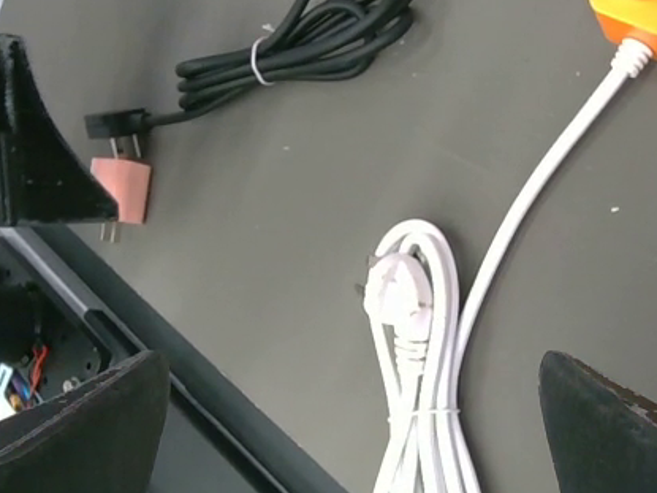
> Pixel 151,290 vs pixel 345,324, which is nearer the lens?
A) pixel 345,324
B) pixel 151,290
A
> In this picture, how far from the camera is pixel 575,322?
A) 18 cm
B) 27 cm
B
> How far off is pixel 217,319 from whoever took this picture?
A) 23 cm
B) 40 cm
B
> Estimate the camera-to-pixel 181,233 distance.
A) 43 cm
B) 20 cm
A
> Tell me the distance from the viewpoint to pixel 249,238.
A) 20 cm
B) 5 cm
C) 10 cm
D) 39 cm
D
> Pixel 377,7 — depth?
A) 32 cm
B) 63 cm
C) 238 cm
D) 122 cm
A
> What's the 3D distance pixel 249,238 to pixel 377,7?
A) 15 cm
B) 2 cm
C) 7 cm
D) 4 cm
A
